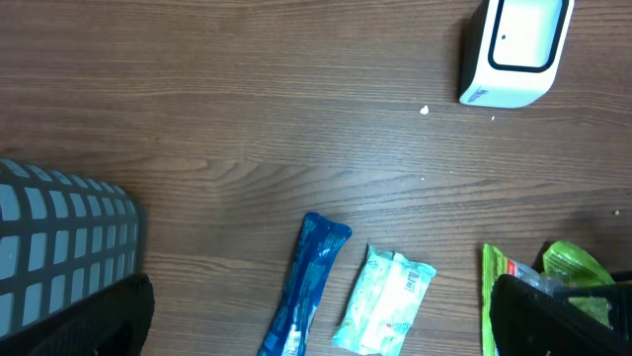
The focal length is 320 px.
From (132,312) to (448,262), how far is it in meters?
0.395

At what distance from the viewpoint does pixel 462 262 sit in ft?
1.324

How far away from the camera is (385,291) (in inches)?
14.65

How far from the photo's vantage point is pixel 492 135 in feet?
1.354

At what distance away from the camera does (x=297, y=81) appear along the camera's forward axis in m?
0.422

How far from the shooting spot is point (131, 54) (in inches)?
16.89

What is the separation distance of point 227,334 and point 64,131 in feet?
1.130

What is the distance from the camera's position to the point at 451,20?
1.389 ft

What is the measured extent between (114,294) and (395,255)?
1.163 feet

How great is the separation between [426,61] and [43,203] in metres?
0.426

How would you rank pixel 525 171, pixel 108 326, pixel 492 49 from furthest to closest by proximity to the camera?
pixel 525 171 > pixel 492 49 > pixel 108 326

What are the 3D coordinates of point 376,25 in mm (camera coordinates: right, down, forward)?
(78, -204, 425)

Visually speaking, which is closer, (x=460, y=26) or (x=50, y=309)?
(x=50, y=309)

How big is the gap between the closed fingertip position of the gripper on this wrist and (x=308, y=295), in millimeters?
298

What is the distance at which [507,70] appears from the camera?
351 millimetres

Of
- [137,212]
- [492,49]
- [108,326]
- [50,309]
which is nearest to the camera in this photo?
[108,326]

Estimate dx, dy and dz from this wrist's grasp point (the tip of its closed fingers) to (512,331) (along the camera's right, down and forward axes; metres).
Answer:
(0.049, 0.004, -0.017)

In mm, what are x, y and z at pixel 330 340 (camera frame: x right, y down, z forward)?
(16, 203, 401)

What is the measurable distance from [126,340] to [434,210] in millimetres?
383

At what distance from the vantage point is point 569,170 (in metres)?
0.408

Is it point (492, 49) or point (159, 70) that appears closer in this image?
point (492, 49)

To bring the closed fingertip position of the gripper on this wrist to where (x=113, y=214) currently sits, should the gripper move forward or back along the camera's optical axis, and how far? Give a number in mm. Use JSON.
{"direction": "forward", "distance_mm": 220}

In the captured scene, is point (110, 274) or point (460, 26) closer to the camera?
point (110, 274)

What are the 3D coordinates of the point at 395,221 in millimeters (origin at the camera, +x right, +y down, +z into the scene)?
(99, 54, 408)

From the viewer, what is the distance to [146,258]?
41.1cm

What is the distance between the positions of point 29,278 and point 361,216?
0.319 metres

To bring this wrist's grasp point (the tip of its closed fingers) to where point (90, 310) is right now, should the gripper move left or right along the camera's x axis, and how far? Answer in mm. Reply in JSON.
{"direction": "left", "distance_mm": 47}
